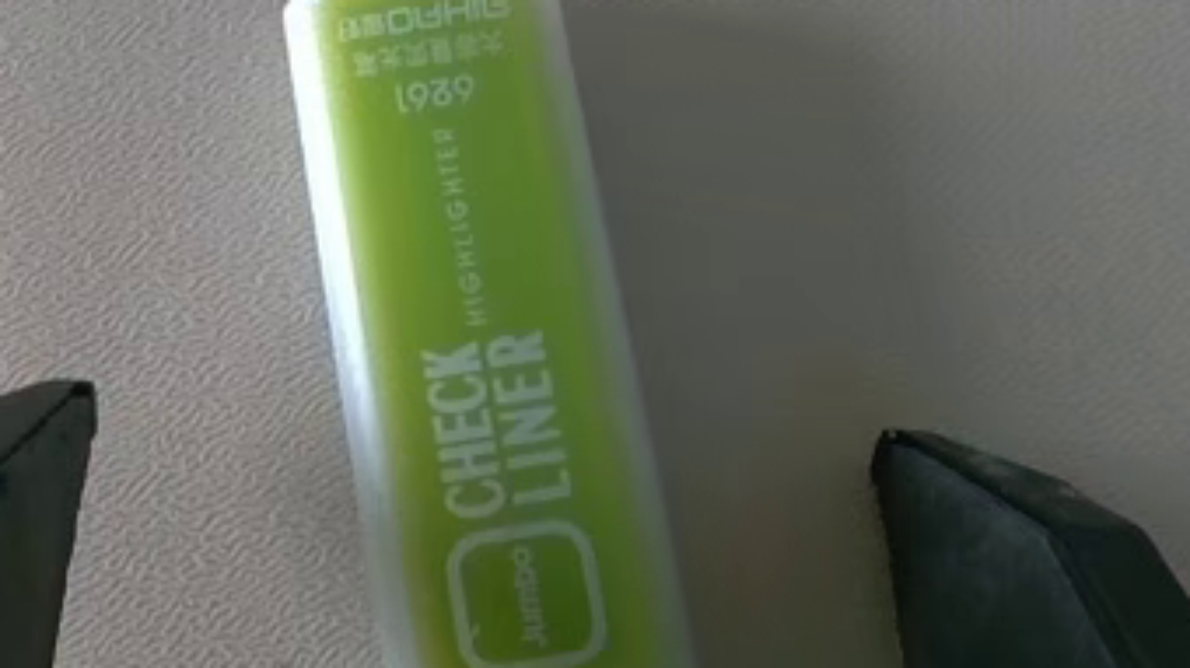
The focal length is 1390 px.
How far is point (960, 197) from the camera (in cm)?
12.6
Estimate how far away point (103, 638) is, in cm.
12.5
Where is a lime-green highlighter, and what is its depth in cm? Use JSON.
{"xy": [491, 491], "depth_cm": 10.9}
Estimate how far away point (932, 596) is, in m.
0.108
